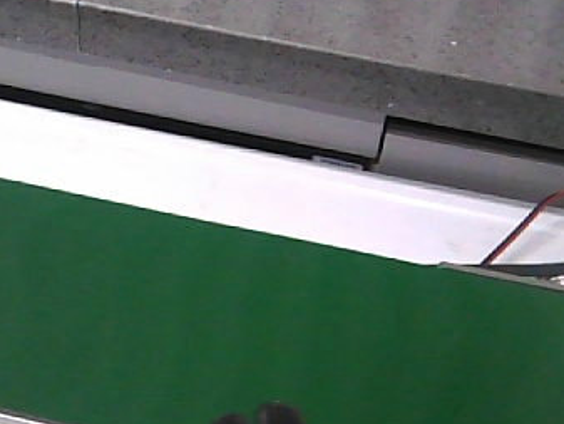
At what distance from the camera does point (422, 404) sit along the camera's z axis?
35.6cm

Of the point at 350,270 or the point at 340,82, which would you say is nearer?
the point at 350,270

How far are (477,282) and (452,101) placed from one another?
17.8 cm

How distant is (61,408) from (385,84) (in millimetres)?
329

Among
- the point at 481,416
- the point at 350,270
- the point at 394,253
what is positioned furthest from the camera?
the point at 394,253

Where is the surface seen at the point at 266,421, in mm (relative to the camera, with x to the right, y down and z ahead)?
(-2, 28, 108)

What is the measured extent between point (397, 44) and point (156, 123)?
0.192 metres

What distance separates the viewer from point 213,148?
62.6cm

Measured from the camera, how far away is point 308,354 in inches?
14.67

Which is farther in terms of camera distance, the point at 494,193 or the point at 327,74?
the point at 494,193

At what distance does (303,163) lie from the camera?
62.2cm

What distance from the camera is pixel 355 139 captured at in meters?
0.617

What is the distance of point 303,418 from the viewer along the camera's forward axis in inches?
13.52

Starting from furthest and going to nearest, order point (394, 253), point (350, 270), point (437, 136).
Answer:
point (437, 136) > point (394, 253) > point (350, 270)

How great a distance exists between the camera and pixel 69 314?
37.5 centimetres

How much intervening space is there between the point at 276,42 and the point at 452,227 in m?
0.175

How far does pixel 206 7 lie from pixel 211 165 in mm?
112

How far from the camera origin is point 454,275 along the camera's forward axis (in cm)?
42.7

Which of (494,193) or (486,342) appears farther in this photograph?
(494,193)

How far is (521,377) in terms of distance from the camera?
37.5cm

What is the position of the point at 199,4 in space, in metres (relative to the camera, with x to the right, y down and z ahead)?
(-0.059, -0.149, 0.600)

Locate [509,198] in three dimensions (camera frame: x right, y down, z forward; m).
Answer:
(0.166, -0.009, 0.613)

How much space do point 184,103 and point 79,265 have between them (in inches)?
9.63
